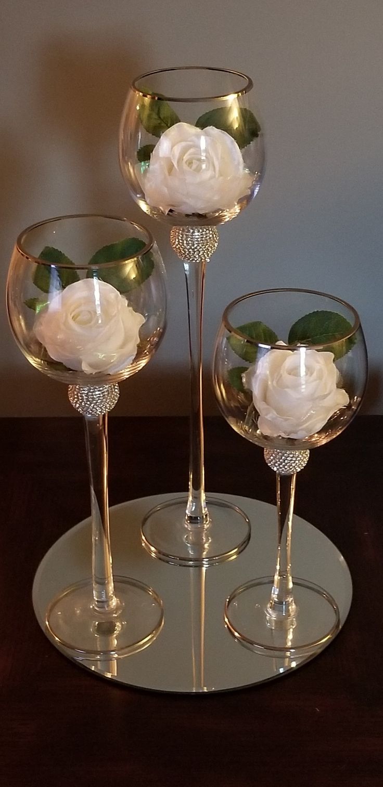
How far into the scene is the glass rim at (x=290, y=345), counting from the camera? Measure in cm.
The range from the camera to the glass rim at (x=290, y=345) is 93.7 centimetres.
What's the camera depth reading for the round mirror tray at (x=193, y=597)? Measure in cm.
The distance between the camera and the round mirror tray at (x=193, y=597) comes out to 110.0 centimetres.
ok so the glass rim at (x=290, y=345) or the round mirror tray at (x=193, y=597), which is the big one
Looking at the glass rim at (x=290, y=345) and the round mirror tray at (x=193, y=597), the one that is larger in reality is the round mirror tray.
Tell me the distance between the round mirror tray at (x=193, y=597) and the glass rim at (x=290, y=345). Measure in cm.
As the crow flies, the round mirror tray at (x=193, y=597) to the glass rim at (x=290, y=345) is 26.8 centimetres.
